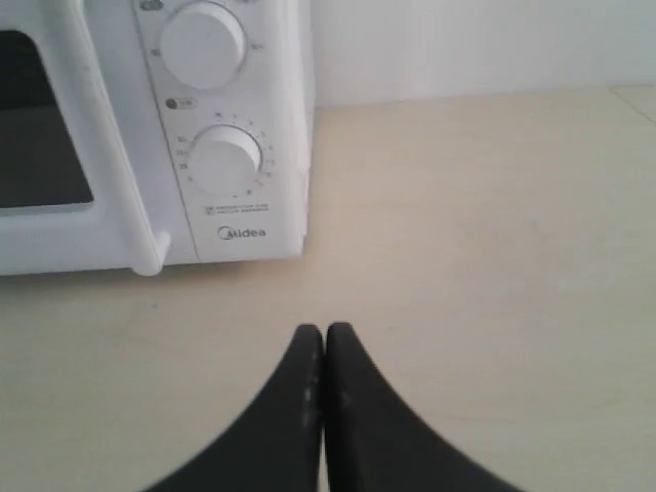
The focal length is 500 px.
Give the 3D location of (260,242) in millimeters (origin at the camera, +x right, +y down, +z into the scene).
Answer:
(-49, 13, 382)

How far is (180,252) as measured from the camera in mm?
388

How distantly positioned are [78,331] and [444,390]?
258 mm

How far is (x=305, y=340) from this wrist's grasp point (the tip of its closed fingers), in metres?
0.017

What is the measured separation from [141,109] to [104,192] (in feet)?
0.187

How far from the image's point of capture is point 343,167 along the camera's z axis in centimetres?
53.8

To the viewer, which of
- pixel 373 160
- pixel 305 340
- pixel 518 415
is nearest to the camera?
pixel 305 340

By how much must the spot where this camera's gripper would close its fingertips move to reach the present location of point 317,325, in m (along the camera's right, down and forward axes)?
(-0.006, 0.039, 0.234)

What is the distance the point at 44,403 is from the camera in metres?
0.318

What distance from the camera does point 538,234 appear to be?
42.3 centimetres

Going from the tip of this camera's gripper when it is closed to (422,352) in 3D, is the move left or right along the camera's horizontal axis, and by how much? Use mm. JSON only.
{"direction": "right", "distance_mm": 63}

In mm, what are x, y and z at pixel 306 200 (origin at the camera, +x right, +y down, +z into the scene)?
(-17, -22, 453)

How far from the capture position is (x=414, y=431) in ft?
0.243

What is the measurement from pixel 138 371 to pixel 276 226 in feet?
0.440

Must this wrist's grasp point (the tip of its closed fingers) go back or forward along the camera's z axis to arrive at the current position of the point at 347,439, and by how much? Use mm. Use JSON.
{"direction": "back", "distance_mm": 46}

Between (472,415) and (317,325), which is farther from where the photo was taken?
(317,325)

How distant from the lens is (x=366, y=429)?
0.244ft

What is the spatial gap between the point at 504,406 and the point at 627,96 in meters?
0.510

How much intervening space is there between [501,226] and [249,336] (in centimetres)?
23.4

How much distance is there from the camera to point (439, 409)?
11.62 inches

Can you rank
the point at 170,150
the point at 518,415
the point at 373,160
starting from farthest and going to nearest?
1. the point at 373,160
2. the point at 170,150
3. the point at 518,415

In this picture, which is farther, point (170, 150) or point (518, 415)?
point (170, 150)

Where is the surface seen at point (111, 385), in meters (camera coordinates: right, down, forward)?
(-0.137, 0.103, 0.325)

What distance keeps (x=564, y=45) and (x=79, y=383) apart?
0.627 m

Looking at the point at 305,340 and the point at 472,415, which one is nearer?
the point at 305,340

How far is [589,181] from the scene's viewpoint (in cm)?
48.2

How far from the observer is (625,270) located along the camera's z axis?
381mm
